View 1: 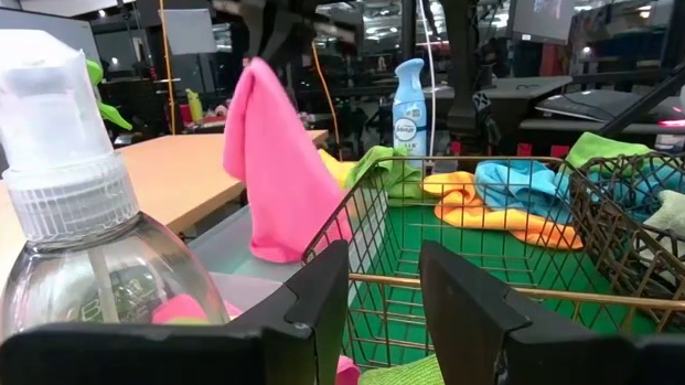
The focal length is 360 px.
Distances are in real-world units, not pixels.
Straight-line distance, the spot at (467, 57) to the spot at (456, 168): 9.2 inches.
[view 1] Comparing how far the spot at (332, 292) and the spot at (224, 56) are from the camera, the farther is the spot at (224, 56).
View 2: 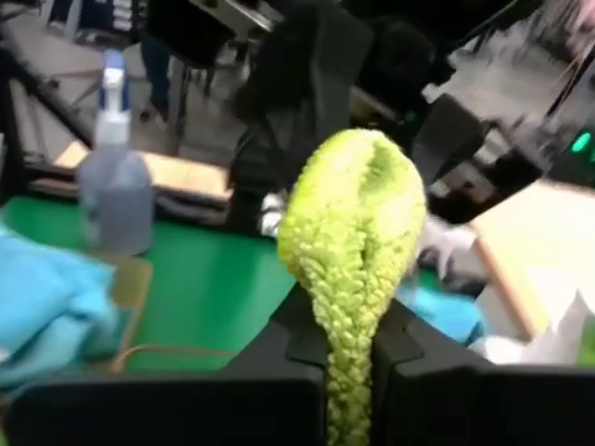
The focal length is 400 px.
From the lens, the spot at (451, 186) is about 8.4 inches away.
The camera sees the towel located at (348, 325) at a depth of 2.9 inches.
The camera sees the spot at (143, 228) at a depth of 21.6 inches.
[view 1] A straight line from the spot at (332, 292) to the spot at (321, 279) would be 0.2 inches long.
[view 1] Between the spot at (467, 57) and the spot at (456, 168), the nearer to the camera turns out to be the spot at (467, 57).
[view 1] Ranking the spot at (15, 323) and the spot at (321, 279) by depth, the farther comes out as the spot at (15, 323).
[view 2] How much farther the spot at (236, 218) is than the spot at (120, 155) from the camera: 5.8 inches.
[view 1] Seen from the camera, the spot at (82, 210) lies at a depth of 4.2 inches.
